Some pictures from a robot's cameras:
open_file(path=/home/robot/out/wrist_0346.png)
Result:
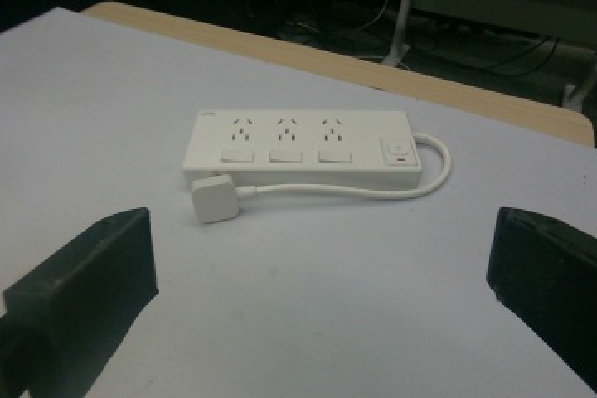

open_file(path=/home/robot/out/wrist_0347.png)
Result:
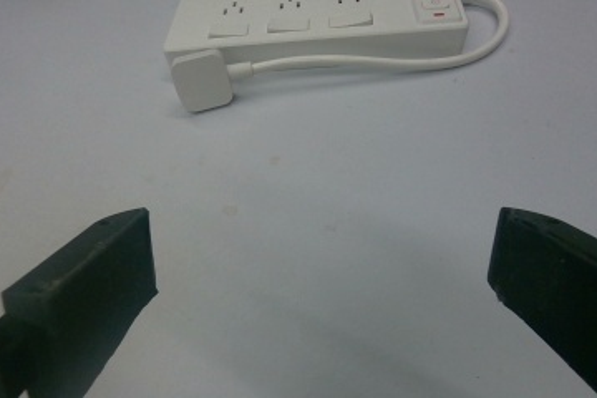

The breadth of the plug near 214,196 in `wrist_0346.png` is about 35 millimeters.
